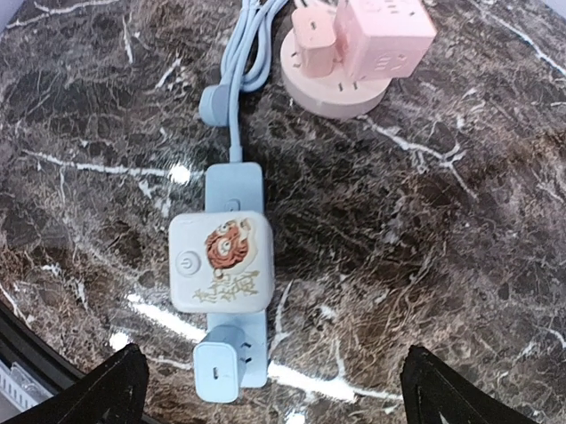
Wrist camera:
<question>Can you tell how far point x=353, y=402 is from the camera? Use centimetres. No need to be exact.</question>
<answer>Approximately 23 cm.</answer>
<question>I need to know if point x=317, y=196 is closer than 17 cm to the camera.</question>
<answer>no</answer>
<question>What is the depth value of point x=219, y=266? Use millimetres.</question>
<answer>Roughly 159 mm.</answer>
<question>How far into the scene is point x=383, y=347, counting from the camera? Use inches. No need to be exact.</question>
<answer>That's 9 in.</answer>
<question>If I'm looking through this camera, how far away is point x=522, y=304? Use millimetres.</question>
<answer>Around 230 mm.</answer>
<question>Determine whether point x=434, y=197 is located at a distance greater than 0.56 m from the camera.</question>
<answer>no</answer>
